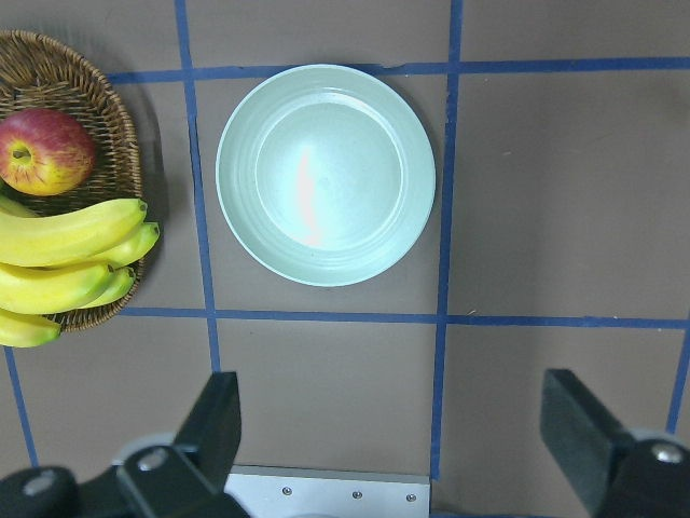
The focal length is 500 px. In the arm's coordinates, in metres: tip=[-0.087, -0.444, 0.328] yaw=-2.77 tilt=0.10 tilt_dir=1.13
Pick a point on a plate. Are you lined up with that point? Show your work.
Plate: pixel (327, 172)
Going straight down, the gripper lands at: (399, 204)
Error right in the picture ~ -0.067 m
Error up in the picture ~ 0.031 m
Picture right, in the arm's axes = (cos(yaw), sin(yaw)) = (cos(-2.77), sin(-2.77)) = (-0.932, -0.363)
Picture up, in the arm's axes = (-sin(yaw), cos(yaw)) = (0.363, -0.932)
Move = error right * picture right + error up * picture up = -0.067 * (-0.932, -0.363) + 0.031 * (0.363, -0.932) = (0.074, -0.005) m
Goal = tip + move = (-0.087, -0.444) + (0.074, -0.005) = (-0.013, -0.449) m
Length of the move = sqrt(0.074**2 + (-0.005)**2) = 0.074 m
Lined up (within 0.02 m)? 0.074 >= 0.02, so no
